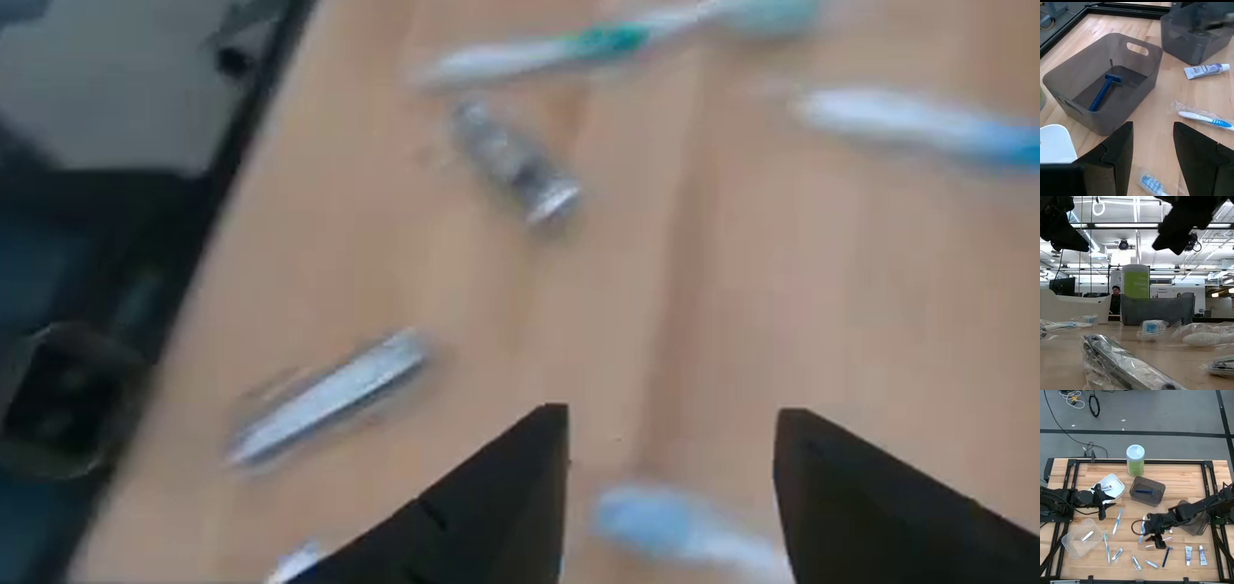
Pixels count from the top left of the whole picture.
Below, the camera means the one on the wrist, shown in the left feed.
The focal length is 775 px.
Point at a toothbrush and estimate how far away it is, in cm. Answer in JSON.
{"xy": [682, 532], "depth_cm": 22.2}
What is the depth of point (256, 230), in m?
0.320
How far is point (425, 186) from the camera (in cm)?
30.8
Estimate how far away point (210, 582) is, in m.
0.260
